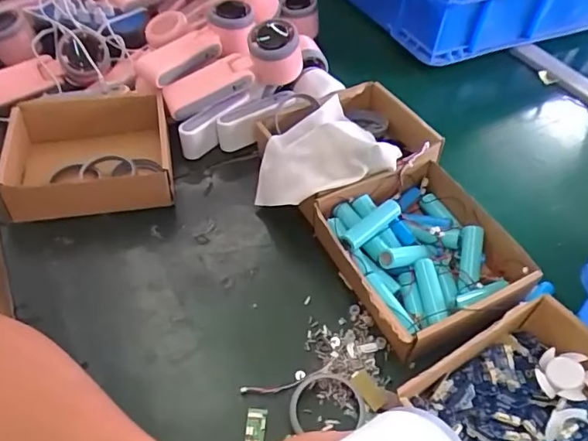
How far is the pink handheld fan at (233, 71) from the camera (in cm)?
56.5
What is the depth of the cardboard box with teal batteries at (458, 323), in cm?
46.0
